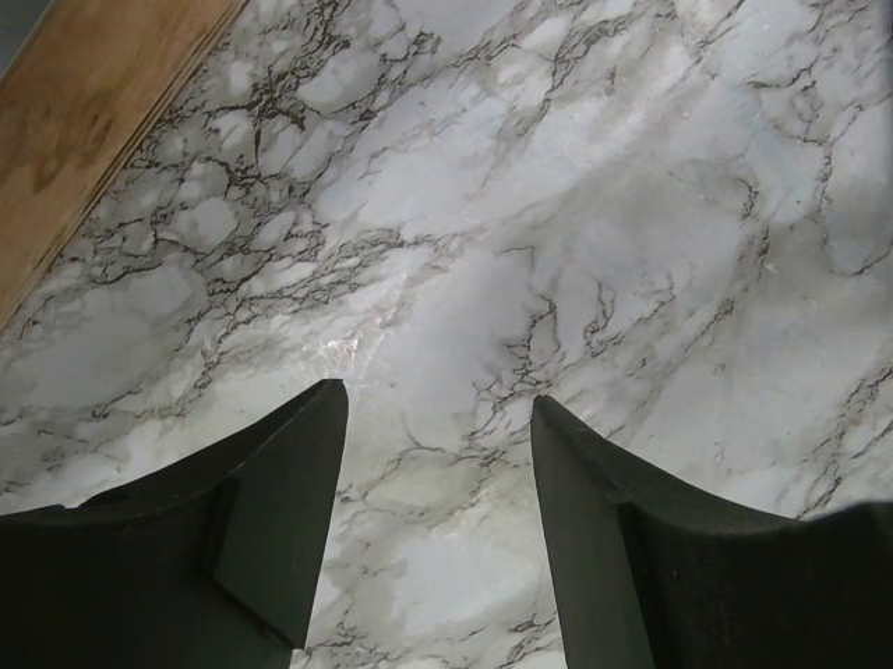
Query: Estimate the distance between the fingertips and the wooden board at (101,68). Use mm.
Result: 232 mm.
